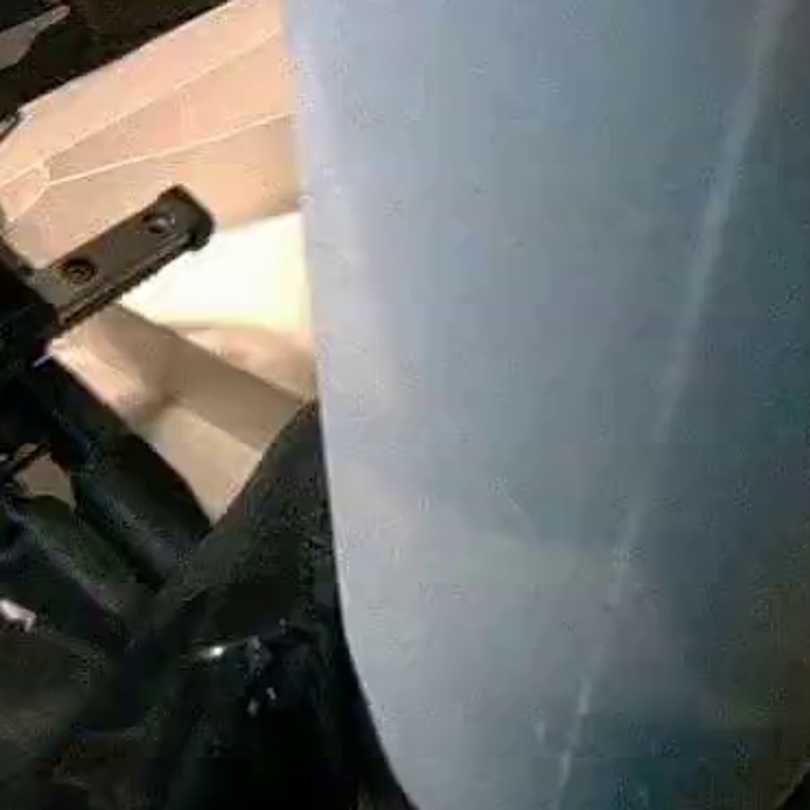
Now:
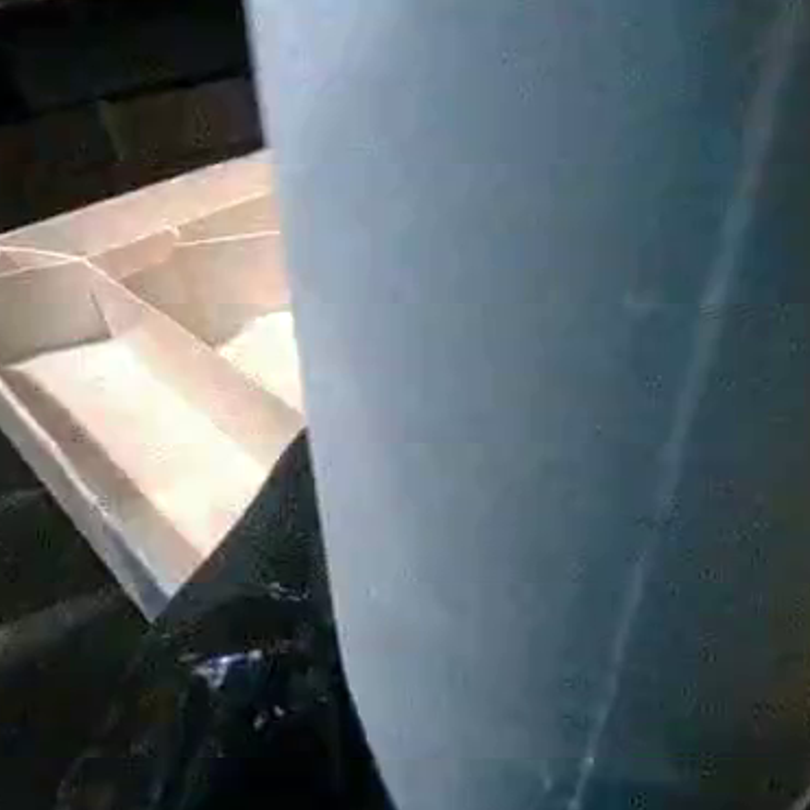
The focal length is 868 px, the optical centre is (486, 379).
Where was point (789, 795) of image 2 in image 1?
on the gripper
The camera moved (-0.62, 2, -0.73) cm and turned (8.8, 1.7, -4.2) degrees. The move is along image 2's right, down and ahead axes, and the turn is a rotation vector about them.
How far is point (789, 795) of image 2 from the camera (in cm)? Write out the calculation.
Match in image 1: it moves with the camera, so can't triangulate
Depth: about 6.9 cm
